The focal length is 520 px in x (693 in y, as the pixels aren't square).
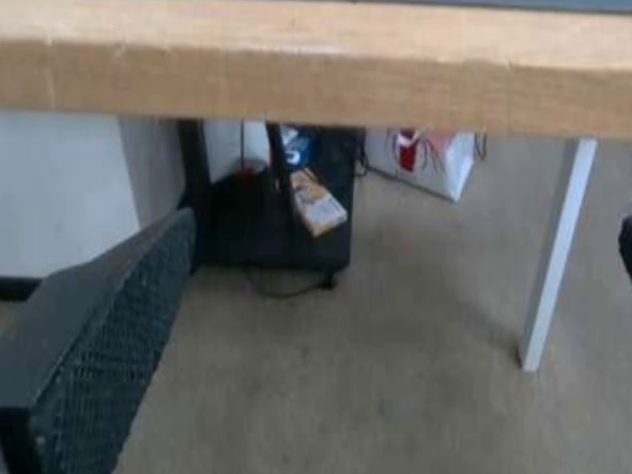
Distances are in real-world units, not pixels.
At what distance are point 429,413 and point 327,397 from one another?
193mm

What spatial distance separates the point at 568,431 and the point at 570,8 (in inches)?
34.94

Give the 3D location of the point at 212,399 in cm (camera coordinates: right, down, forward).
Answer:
(-19.3, 23.0, 100.9)

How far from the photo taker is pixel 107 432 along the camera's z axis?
86 mm

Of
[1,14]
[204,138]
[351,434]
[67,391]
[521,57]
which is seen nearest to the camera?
[67,391]

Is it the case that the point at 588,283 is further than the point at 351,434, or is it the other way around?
the point at 588,283

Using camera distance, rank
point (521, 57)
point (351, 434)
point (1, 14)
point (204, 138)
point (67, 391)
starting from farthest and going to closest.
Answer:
point (204, 138), point (351, 434), point (1, 14), point (521, 57), point (67, 391)

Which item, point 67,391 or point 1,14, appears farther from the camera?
point 1,14

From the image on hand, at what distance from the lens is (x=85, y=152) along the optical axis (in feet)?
3.300

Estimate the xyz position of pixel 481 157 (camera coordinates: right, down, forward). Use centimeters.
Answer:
(51.0, -18.2, 154.1)

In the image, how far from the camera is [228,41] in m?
0.174

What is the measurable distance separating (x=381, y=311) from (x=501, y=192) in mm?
520

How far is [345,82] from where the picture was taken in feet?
0.557

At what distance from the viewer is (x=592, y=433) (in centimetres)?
91.3

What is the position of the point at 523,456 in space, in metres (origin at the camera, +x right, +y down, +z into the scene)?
(0.367, 0.290, 0.894)

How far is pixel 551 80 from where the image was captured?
0.521ft

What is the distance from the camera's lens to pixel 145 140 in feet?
3.578

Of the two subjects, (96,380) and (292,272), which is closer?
(96,380)

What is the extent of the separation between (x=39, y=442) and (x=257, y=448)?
908mm

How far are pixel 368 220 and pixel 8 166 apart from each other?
2.619ft

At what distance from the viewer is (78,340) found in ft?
0.257

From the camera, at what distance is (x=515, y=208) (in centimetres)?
137.4

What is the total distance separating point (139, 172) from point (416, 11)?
96.4cm
